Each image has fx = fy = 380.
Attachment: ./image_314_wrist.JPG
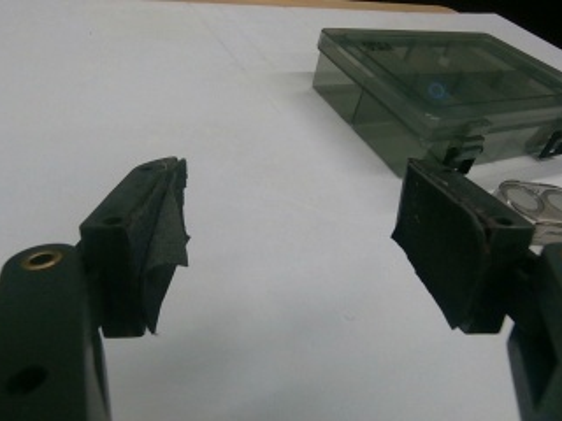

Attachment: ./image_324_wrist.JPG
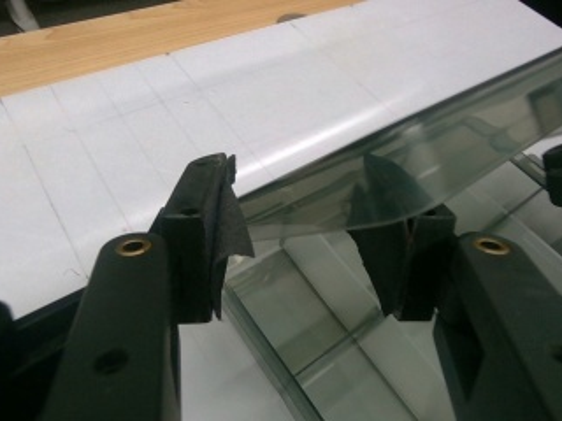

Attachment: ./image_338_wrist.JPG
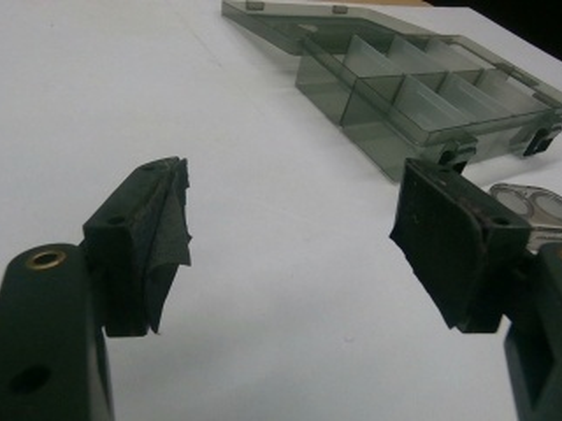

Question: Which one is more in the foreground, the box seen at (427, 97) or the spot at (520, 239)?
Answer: the spot at (520, 239)

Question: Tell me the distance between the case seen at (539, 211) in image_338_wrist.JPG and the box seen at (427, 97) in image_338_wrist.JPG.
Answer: 10.1 cm

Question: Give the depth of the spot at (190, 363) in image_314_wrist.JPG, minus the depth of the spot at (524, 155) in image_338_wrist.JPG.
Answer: -16.6 cm

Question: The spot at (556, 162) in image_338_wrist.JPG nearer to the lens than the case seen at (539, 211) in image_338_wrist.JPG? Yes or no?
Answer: no

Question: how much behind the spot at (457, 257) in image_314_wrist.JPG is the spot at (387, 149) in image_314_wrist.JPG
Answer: 17.5 cm

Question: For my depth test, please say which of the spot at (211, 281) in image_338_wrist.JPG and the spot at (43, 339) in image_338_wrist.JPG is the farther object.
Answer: the spot at (211, 281) in image_338_wrist.JPG

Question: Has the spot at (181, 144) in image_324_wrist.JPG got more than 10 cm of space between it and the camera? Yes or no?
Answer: yes

